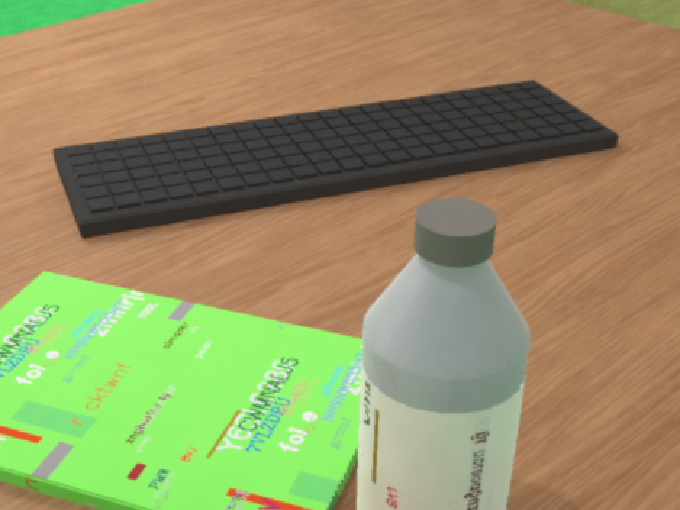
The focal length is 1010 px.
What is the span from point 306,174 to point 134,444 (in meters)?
0.300

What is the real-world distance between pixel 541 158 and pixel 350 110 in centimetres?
16.3

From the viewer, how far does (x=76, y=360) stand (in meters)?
0.555

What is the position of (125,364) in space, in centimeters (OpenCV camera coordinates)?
(-11.9, 6.1, 55.2)

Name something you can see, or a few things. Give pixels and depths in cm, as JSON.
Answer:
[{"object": "keyboard", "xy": [318, 155], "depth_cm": 77.1}, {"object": "bottle", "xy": [440, 406], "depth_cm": 38.1}, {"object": "book", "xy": [147, 413], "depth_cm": 51.7}]

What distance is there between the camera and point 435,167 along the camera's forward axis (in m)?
0.770

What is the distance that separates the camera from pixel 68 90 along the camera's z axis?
92.5cm

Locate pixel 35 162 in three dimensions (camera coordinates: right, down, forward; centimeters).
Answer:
(-24.1, -7.3, 79.2)

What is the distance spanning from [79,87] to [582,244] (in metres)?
0.495

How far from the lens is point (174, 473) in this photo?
1.572 ft

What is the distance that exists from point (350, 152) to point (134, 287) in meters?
0.220

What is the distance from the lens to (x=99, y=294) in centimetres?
61.2

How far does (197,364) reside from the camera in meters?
0.554

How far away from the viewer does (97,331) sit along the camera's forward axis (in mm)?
579

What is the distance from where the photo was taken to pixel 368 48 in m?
1.034
